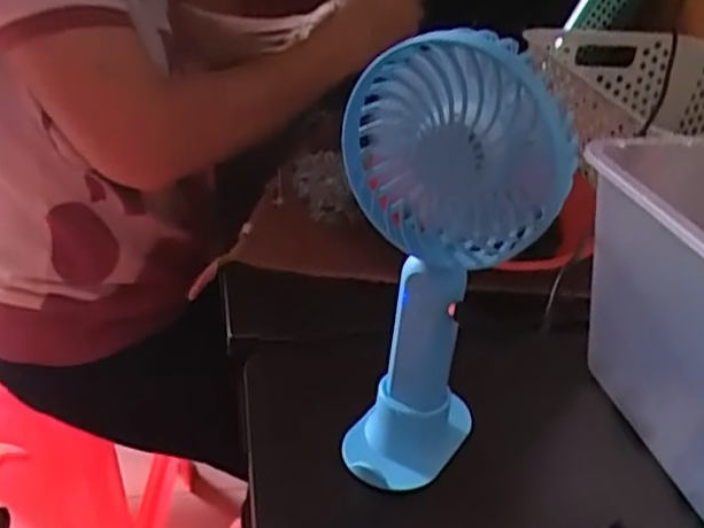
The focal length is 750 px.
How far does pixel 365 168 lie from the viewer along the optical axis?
14.58 inches

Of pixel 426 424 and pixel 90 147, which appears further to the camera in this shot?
pixel 90 147

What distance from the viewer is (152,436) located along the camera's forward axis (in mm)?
784

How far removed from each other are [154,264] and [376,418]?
0.481m

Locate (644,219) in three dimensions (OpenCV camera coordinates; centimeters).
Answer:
(15.3, -2.3, 39.4)

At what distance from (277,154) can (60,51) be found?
25.3cm

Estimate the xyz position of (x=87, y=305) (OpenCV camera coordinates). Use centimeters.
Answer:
(-26.3, 4.2, 75.1)

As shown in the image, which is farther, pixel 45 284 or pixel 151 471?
pixel 151 471

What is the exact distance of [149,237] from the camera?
0.781 m

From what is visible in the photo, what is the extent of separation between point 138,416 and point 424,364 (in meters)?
0.452

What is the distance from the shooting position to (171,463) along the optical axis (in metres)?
1.308

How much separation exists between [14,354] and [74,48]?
14.24 inches

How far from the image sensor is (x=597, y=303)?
46.0cm

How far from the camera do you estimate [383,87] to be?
1.146 feet

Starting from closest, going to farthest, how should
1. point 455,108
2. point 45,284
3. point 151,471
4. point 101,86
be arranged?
1. point 455,108
2. point 101,86
3. point 45,284
4. point 151,471

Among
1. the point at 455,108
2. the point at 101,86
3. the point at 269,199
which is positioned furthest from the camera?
the point at 269,199

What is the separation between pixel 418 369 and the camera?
0.393 metres

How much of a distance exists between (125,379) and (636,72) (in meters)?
0.631

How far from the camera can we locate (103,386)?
0.737 m

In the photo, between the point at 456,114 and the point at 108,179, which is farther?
the point at 108,179

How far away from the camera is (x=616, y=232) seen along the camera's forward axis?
420 millimetres

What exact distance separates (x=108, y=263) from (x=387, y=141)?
496mm

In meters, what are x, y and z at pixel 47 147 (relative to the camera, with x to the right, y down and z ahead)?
(-0.264, -0.101, 0.655)
